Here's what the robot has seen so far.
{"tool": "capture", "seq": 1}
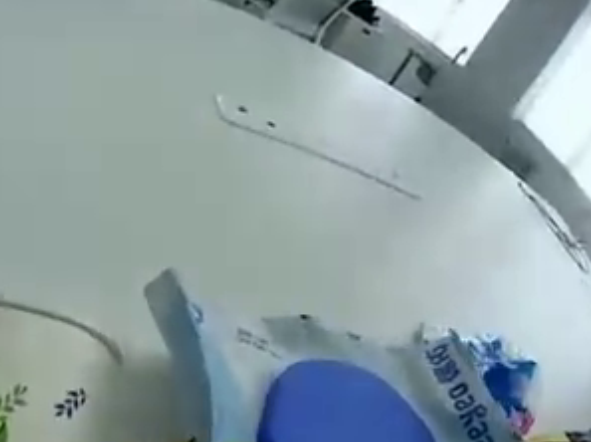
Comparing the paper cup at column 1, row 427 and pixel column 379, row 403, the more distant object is pixel column 379, row 403.
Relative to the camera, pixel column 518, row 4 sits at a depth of 259.4 centimeters.
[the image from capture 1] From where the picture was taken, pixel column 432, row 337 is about 32.4 centimeters away.
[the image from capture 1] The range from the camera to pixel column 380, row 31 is 333.5 centimeters.
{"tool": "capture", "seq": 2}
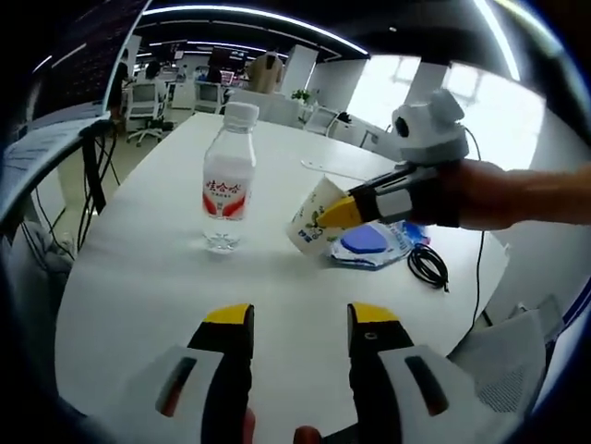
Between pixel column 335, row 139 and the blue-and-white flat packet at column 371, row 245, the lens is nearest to the blue-and-white flat packet at column 371, row 245.
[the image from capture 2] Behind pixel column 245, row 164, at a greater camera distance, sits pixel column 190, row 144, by 29.3 centimeters.
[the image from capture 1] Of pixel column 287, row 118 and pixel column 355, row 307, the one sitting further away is pixel column 287, row 118.
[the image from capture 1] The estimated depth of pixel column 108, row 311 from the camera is 18.2 centimeters.
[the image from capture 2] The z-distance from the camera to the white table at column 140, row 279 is 15.6 centimeters.
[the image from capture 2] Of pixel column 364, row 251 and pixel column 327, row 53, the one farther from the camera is pixel column 327, row 53.
